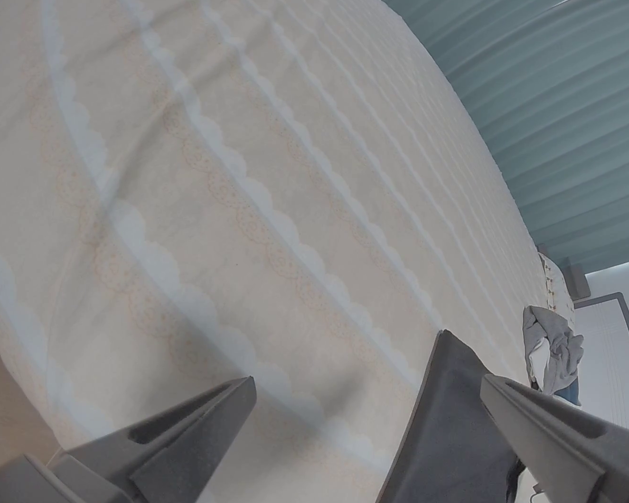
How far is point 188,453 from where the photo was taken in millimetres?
54

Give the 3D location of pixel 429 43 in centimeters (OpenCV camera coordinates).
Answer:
(60.2, -123.6, 107.9)

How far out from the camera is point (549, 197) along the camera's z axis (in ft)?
3.524

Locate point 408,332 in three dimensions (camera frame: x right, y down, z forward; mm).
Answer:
(83, 74, 205)

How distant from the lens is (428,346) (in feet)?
0.710

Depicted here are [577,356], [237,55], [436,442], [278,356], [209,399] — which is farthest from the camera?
[577,356]

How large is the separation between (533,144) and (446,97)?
32.71 inches

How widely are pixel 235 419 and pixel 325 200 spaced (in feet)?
0.531

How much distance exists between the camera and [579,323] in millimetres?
879

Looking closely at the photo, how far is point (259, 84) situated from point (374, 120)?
0.528ft

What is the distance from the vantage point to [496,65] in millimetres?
924

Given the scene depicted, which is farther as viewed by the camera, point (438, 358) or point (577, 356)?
point (577, 356)

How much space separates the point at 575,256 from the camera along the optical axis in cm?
110.8

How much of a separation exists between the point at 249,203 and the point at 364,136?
0.176 metres

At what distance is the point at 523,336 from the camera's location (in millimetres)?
435

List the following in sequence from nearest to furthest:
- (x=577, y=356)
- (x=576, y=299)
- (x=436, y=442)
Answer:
(x=436, y=442)
(x=577, y=356)
(x=576, y=299)

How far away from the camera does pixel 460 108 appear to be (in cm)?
82.8

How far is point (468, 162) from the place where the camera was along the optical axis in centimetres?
55.4

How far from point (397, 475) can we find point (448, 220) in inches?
12.89

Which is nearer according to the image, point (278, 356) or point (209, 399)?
point (209, 399)

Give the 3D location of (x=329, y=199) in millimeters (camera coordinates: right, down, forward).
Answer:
(11, -43, 203)

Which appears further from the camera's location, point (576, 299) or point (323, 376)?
point (576, 299)

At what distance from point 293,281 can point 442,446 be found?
0.661 feet
